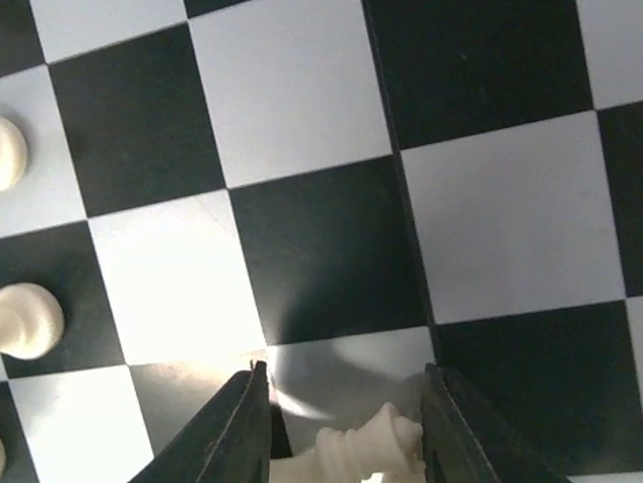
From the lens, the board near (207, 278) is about ten centimetres away.
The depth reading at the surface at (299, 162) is ten centimetres.
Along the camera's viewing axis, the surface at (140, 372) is eleven centimetres out.
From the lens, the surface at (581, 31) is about eight centimetres away.
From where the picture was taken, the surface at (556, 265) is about nine centimetres away.
